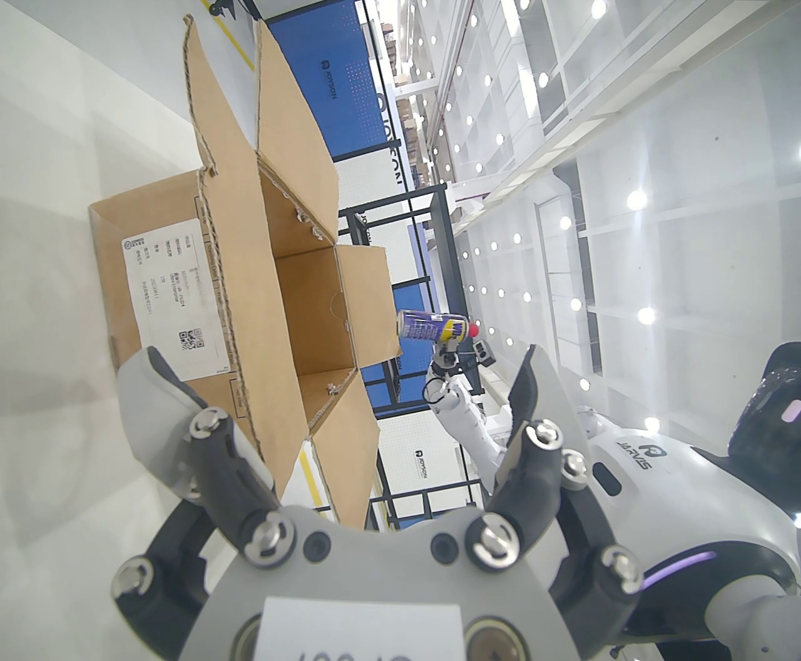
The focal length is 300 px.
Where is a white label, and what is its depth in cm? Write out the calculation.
Position in the image: (173, 299)
Edges: (158, 228), (191, 379)
Size in the image = √((191 − 158)² + (379 − 228)²) = 155 px
Physical size ≈ 12.7 cm
Distance = focal length × physical size / size in the image = 300 × 12.7 / 155 = 24.6 cm
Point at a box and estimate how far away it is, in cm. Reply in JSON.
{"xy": [223, 267], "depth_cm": 12.1}
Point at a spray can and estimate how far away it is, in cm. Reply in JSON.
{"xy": [415, 324], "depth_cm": 64.9}
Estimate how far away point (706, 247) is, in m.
3.282
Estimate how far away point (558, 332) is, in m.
5.461
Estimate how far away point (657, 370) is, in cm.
407.1
